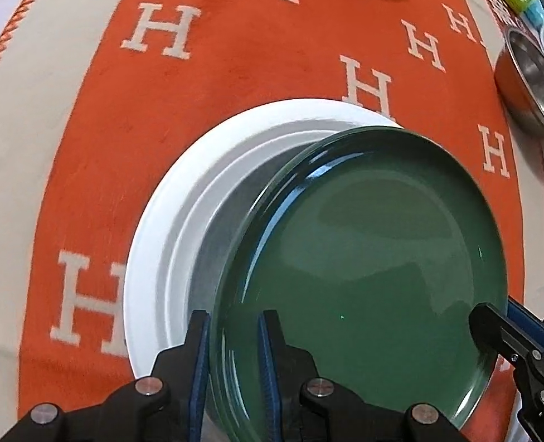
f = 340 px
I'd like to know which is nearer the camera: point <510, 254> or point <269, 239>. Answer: point <269, 239>
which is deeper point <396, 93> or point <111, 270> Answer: point <396, 93>
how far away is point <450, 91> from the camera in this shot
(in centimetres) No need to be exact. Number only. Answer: 26
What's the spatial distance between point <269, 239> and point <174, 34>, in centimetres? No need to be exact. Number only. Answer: 15
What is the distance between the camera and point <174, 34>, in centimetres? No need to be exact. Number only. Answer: 19
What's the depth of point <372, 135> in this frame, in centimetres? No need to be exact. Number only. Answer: 14
